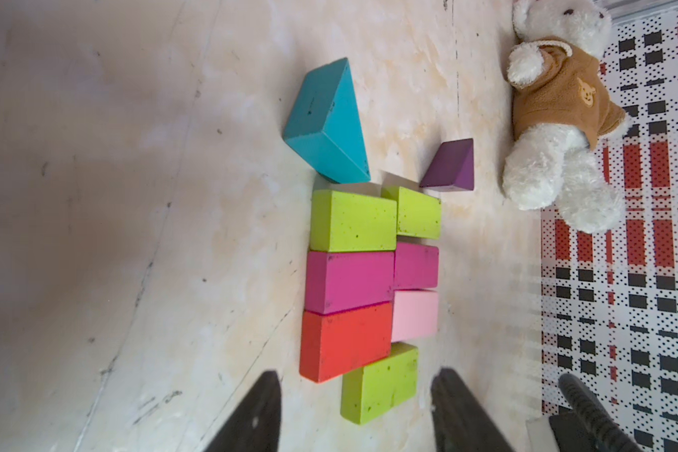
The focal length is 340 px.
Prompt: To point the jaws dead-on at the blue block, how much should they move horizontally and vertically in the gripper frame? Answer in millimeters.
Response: left by 15 / up by 44

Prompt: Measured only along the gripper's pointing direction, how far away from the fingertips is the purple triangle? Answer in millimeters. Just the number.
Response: 178

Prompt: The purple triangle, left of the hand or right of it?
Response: right

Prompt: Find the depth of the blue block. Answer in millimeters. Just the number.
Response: 149

